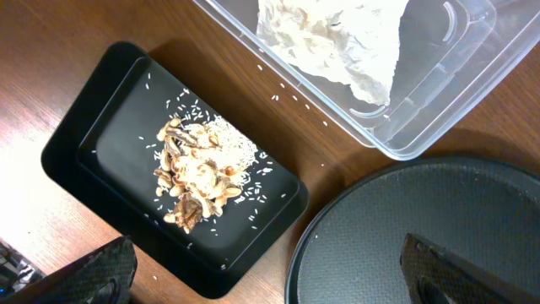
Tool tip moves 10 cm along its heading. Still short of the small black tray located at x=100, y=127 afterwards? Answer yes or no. Yes.
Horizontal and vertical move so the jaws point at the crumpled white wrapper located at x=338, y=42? Right by 6.7 cm, up by 5.1 cm.
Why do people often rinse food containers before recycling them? Rinsing removes food residue that could spoil the other recycling.
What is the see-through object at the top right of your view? a clear plastic container
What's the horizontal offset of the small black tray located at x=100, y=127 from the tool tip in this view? Left by 21.3 cm.
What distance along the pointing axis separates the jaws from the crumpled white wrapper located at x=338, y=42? 22.1 cm.
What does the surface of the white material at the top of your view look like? crumpled and wrinkled
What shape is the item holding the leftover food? It is a rectangle with rounded corners.
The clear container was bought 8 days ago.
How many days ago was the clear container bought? It was bought 8 days ago.
